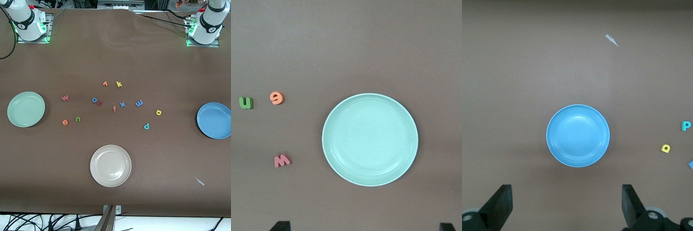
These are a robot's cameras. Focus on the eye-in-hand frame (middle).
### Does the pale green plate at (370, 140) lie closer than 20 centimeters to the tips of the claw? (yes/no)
no

